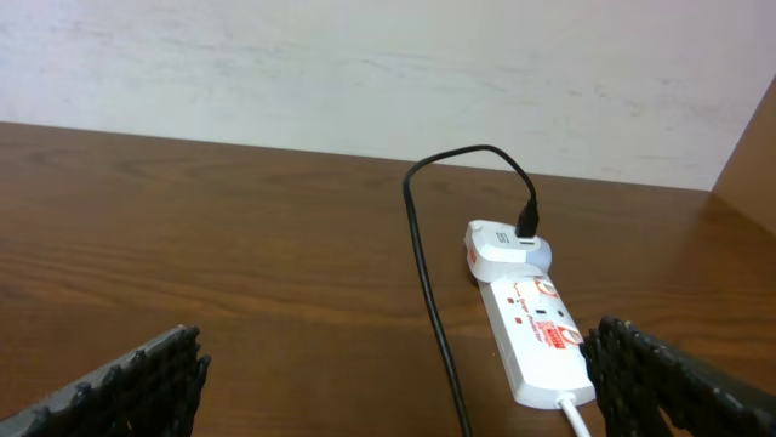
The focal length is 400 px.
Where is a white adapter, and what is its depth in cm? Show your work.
Position in the image: (511, 260)
Opposite edges: (499, 224), (561, 407)
Span in the image = √((561 − 499)² + (407 − 224)²) = 193 px
Physical span ≈ 15.7 cm
Distance = focal length × physical span / span in the image = 400 × 15.7 / 193 = 32.5 cm
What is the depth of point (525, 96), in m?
0.580
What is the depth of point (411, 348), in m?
0.303
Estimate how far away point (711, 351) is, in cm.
34.2
